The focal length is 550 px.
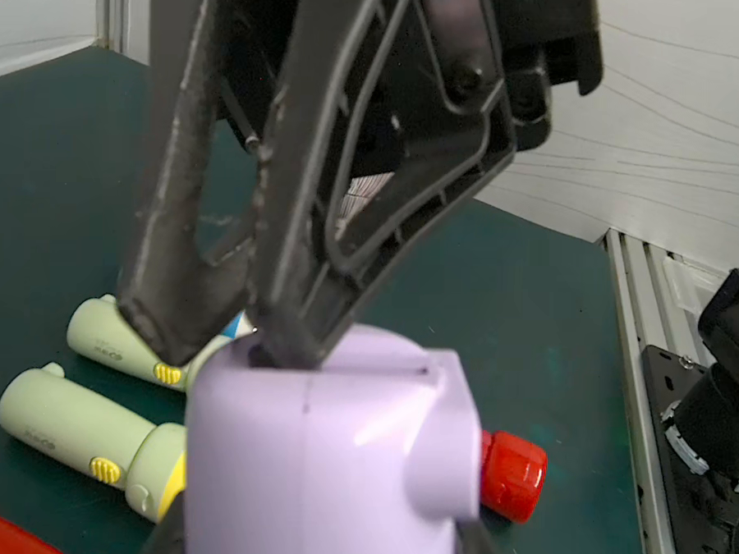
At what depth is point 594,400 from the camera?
0.482 metres

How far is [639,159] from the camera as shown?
665mm

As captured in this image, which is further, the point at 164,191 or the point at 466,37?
the point at 466,37

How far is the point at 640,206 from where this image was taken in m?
0.692

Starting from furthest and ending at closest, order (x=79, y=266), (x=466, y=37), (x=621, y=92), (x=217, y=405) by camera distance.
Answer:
(x=621, y=92), (x=79, y=266), (x=466, y=37), (x=217, y=405)

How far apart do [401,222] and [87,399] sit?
26.8cm

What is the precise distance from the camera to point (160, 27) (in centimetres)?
10.2

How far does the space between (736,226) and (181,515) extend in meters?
0.750

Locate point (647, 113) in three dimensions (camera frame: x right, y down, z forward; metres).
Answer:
(0.313, -0.177, 0.635)

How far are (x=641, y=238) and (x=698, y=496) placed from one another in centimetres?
36.1

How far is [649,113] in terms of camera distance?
0.635m

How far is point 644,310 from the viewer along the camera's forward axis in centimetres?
59.8

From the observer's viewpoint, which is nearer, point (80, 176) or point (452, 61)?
point (452, 61)

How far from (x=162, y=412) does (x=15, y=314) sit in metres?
0.130

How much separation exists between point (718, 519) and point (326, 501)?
0.437 m

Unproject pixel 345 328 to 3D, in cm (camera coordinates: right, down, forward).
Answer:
(-0.4, 0.7, 8.2)

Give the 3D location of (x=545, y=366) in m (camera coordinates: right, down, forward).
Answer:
(0.148, 0.069, 0.496)

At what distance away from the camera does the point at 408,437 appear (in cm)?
7.2

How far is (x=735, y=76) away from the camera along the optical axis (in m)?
0.599

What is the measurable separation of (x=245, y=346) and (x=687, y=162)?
0.703 meters

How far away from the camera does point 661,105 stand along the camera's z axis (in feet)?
2.060

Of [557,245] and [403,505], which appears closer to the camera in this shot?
[403,505]

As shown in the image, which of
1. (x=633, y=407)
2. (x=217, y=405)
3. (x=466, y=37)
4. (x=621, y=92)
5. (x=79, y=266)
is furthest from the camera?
(x=621, y=92)
